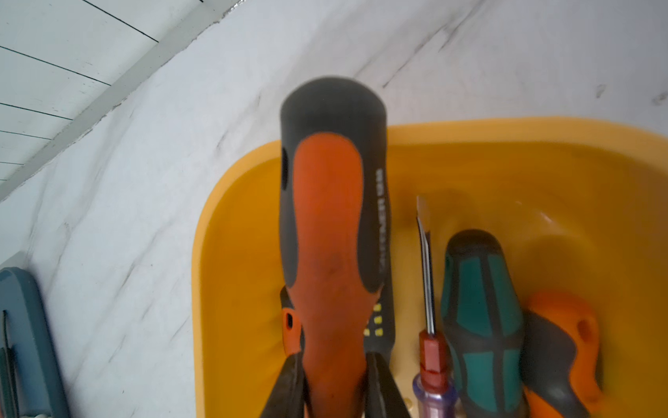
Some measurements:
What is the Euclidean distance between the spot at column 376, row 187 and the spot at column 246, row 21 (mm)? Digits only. 164
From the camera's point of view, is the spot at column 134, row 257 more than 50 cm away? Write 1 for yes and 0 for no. 0
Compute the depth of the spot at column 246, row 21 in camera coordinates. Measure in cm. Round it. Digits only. 18
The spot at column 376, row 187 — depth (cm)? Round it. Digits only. 8
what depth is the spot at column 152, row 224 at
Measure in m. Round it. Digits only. 0.22
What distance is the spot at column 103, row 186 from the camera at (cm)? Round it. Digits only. 25
